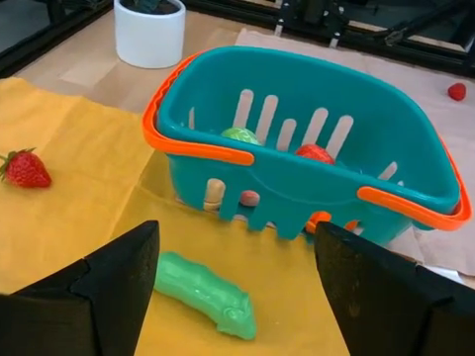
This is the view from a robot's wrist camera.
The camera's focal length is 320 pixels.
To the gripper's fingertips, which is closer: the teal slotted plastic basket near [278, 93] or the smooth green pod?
the smooth green pod
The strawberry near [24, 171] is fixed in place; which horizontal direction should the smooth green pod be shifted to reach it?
left
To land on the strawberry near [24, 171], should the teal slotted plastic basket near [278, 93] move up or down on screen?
down
